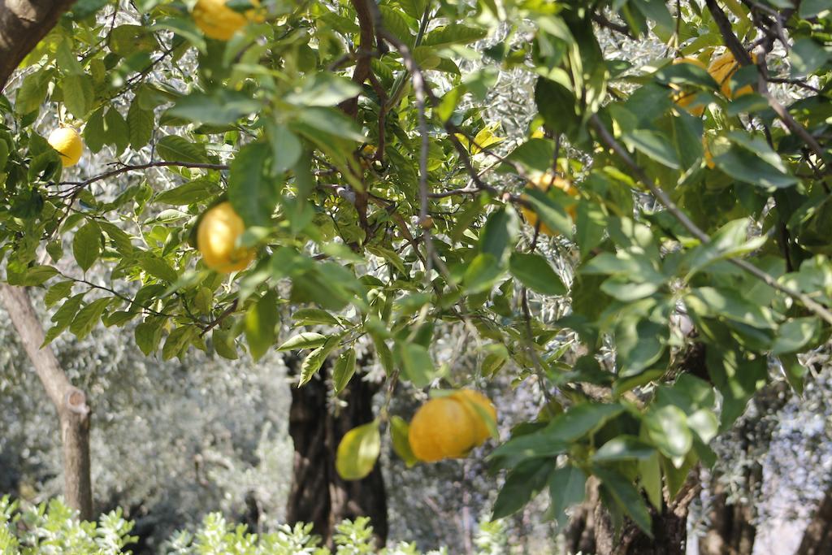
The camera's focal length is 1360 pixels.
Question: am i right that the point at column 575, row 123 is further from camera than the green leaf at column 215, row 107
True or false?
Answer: true

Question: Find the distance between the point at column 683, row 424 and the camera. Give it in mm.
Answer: 1454 millimetres

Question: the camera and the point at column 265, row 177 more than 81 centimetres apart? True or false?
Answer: true

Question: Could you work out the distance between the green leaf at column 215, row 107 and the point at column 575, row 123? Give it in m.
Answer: 0.490 metres

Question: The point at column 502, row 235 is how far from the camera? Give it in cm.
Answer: 160.9 centimetres

